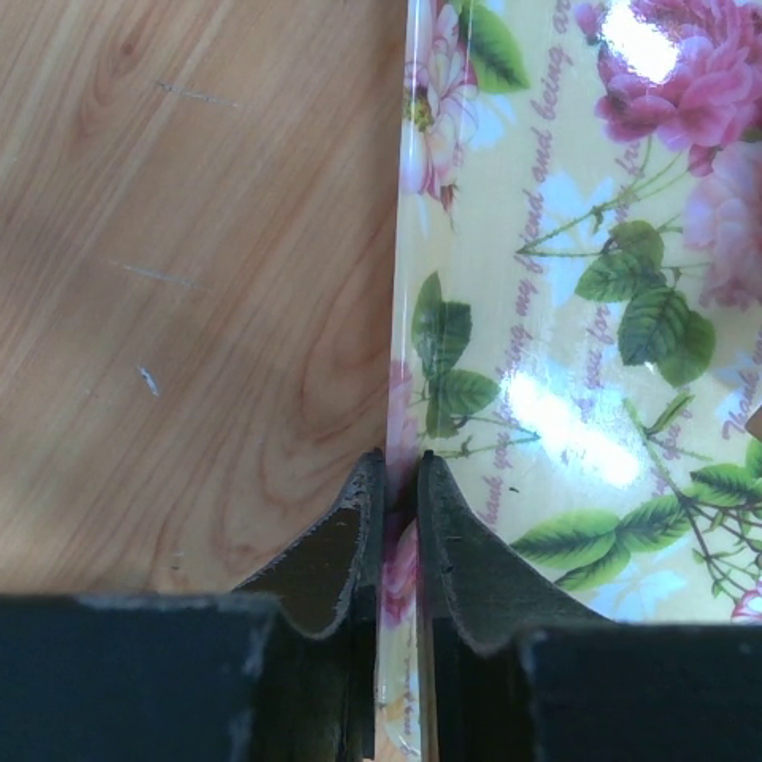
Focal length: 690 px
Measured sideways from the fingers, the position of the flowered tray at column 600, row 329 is forty-one millimetres to the right.
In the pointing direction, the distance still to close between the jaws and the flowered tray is nineteen millimetres.
